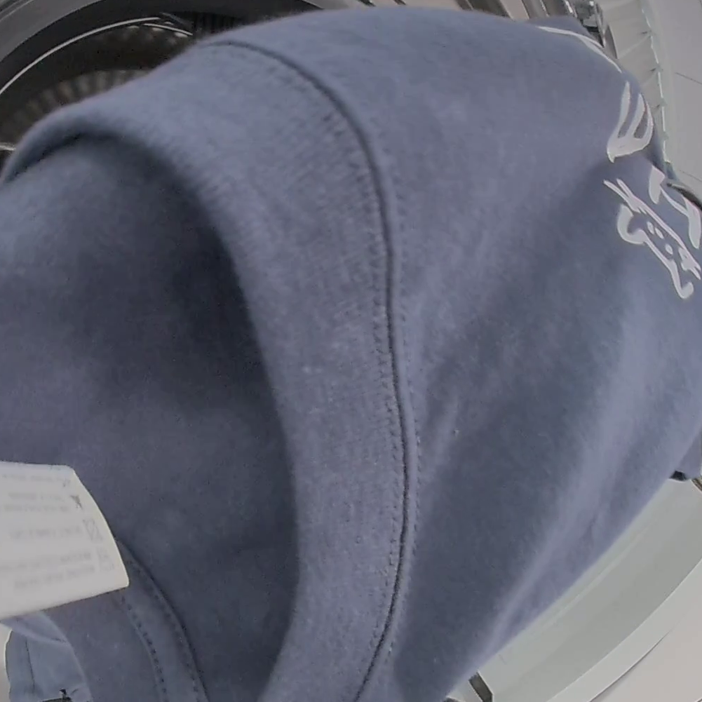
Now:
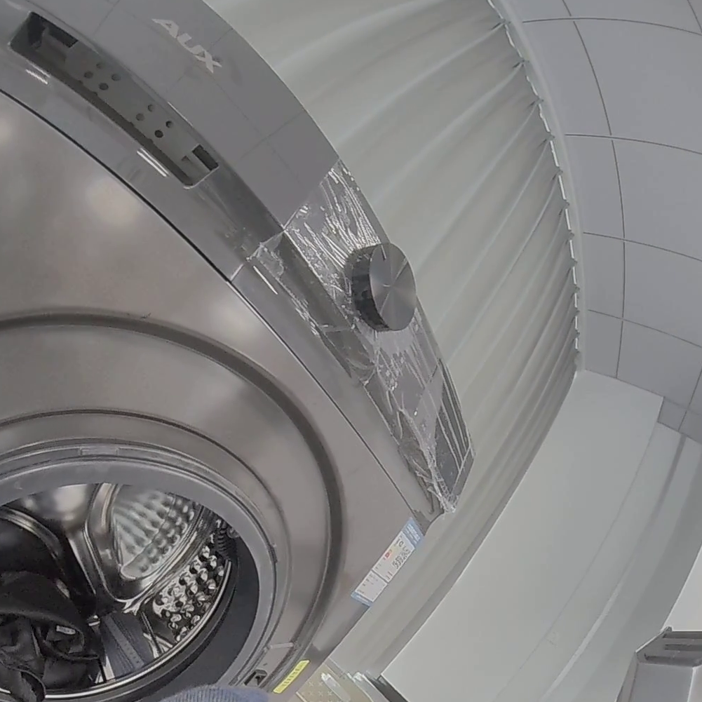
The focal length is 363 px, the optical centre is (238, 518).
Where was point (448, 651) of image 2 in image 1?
hidden
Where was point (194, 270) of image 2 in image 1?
out of view
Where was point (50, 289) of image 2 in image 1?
out of view
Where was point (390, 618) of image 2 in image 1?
hidden
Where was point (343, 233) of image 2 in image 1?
out of view
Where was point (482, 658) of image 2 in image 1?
hidden
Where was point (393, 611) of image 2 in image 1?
hidden
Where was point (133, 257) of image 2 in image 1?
out of view
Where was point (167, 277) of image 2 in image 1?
out of view
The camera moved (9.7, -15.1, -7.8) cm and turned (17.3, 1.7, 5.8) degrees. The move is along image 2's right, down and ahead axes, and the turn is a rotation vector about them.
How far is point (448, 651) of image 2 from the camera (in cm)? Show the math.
In image 1: hidden, so can't triangulate
Depth by eye ~ 208.7 cm
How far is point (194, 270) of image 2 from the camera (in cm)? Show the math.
In image 1: out of view, so can't triangulate
Depth by eye ~ 15.9 cm
